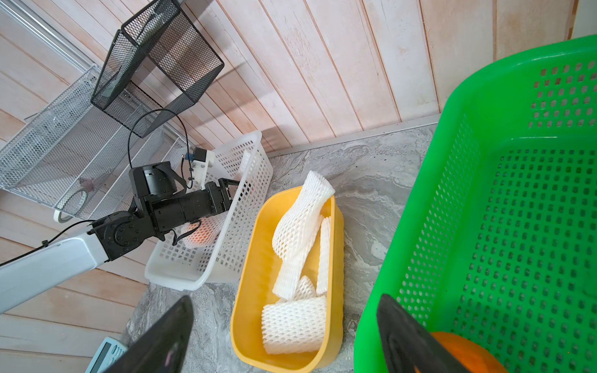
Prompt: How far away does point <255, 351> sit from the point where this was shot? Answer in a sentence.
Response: Point <255, 351> sits about 29.5 cm away.

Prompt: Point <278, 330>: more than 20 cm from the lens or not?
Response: yes

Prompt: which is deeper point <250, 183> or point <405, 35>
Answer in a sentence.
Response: It's point <250, 183>.

